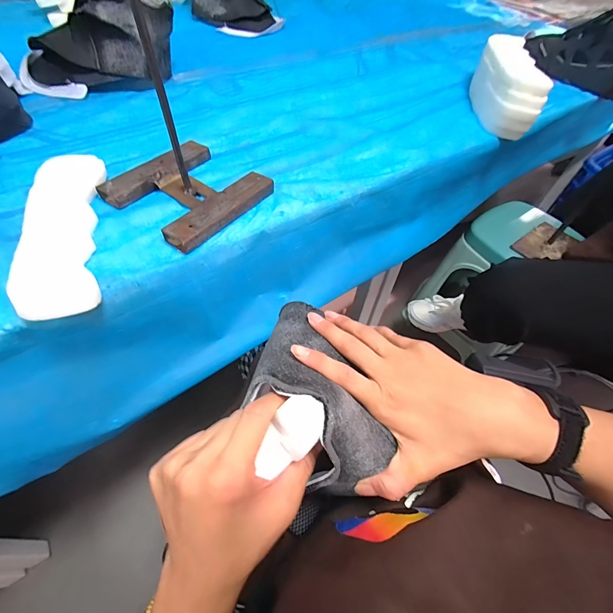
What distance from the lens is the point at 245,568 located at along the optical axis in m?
0.204

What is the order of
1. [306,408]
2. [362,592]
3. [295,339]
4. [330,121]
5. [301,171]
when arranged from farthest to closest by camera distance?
[330,121], [301,171], [295,339], [306,408], [362,592]

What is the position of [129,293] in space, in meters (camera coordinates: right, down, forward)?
(-0.195, -0.014, 0.360)

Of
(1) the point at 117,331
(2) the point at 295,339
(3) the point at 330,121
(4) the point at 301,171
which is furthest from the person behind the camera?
(3) the point at 330,121

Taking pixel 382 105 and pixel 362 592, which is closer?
pixel 362 592

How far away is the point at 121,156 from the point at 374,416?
529 millimetres

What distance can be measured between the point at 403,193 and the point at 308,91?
32.1cm

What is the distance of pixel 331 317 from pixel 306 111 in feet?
1.554

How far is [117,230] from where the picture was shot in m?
0.406

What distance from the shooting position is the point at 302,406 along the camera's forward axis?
0.232 metres

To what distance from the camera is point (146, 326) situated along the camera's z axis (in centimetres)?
39.5

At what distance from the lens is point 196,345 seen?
0.443m

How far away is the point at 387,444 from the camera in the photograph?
0.252 metres

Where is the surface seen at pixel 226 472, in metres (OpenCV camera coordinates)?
(-0.046, 0.096, 0.190)

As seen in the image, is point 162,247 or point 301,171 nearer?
point 162,247

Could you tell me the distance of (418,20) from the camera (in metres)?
1.087

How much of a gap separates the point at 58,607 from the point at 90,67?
3.858 ft

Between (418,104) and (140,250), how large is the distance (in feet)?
1.958

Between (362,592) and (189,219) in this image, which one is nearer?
(362,592)

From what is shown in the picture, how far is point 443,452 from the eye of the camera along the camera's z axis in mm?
239

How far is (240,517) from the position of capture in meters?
0.200

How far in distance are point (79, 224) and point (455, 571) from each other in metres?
0.482

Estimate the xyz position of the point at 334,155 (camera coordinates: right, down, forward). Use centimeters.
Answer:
(4.6, -24.5, 53.2)
